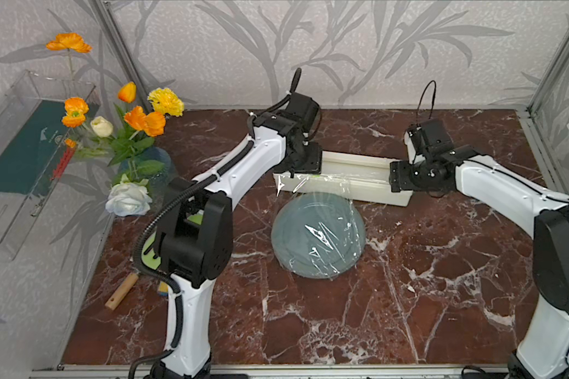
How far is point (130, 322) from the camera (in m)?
0.842
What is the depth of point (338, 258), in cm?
89.3
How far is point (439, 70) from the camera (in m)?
1.179
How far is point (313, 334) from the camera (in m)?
0.822
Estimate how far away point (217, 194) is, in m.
0.543
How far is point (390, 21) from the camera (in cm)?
105.5
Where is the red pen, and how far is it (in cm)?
(66, 159), 70.8 cm
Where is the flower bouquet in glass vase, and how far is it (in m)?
(132, 146), 0.854 m
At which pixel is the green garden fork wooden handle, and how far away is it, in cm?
(127, 284), 87.0 cm
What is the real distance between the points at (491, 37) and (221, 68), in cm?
75.8
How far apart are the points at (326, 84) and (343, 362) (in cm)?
73.9
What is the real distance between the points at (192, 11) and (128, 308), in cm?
70.8
